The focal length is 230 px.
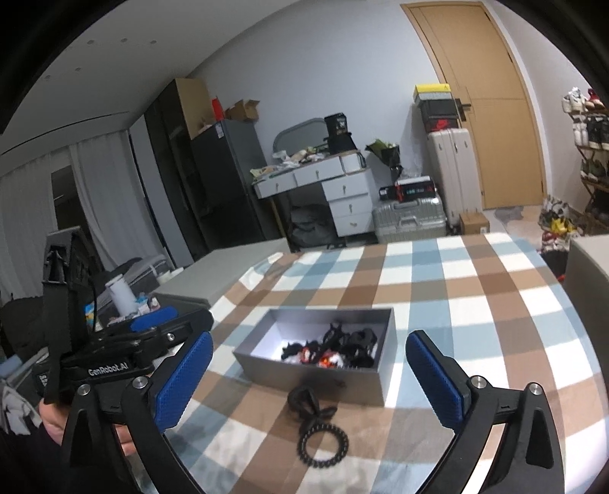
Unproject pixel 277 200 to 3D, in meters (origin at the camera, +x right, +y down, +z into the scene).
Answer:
(-0.316, -0.611, 2.191)

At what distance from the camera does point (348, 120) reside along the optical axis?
1.792 m

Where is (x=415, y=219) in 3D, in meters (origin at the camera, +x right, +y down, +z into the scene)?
(0.652, -0.278, 1.336)

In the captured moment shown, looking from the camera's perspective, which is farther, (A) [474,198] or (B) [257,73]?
(B) [257,73]

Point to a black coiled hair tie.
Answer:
(324,443)

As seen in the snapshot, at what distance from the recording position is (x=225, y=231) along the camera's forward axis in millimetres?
2321

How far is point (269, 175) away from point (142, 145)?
6.899 feet

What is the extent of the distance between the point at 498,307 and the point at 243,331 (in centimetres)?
43.9

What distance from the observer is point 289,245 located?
2193 millimetres

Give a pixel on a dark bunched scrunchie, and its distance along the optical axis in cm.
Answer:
[303,401], 21.0 cm

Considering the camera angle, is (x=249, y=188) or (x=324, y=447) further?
(x=249, y=188)

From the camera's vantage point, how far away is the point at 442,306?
313 millimetres

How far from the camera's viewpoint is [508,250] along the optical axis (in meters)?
0.359

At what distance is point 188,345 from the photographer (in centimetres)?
8.7

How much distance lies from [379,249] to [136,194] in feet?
11.574

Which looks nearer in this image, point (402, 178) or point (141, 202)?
point (402, 178)

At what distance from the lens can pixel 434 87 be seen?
3.619 feet

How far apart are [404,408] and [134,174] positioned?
3.739 m

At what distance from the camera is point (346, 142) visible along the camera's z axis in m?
1.570
